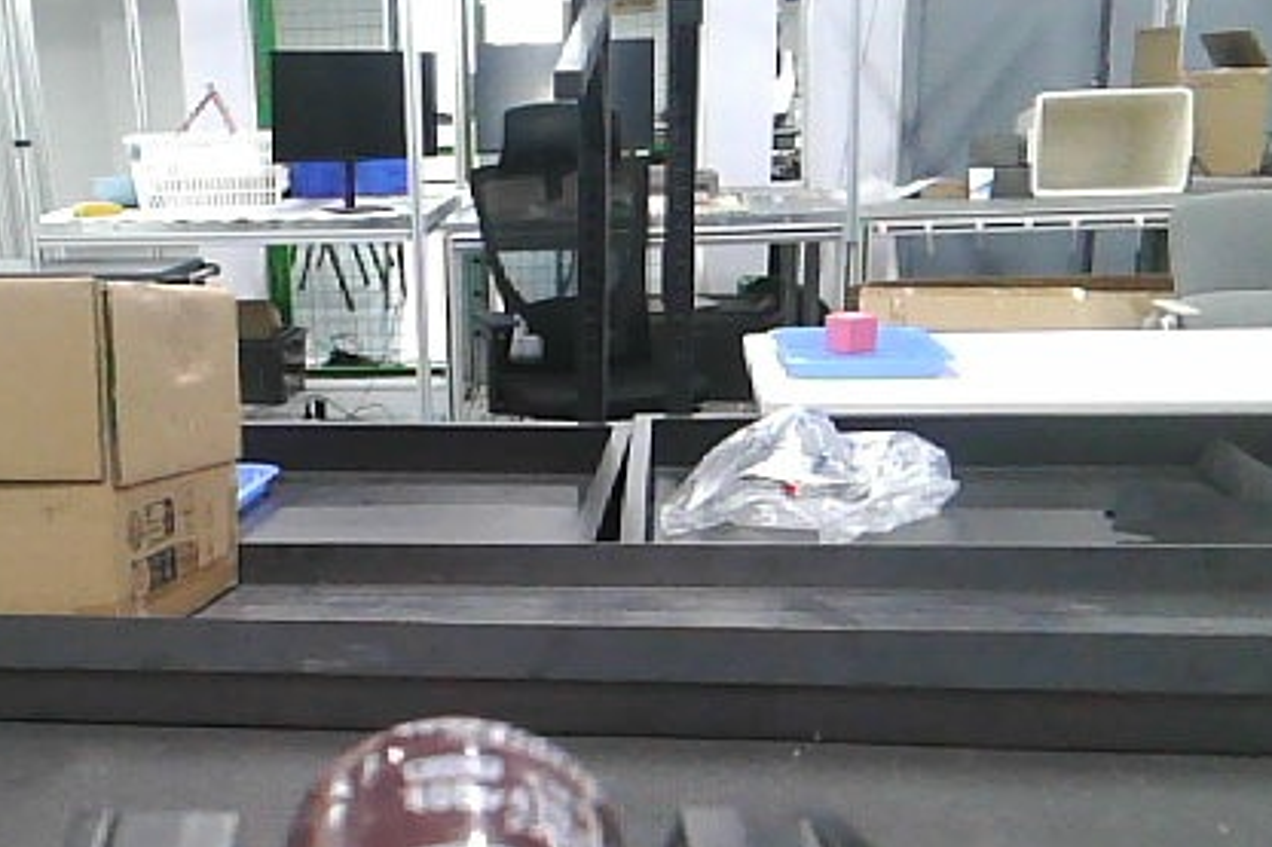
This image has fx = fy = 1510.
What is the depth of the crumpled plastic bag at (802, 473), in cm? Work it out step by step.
Real size ≈ 25.1 cm
Edges: (689, 473), (952, 473)
Size in the image = 952 - 689 = 263 px
Distance from the camera = focal length · real size / size in the image = 1510 · 25.1 / 263 = 144.1 cm
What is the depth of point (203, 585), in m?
1.08
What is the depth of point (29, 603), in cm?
97.3
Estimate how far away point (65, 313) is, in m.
0.93
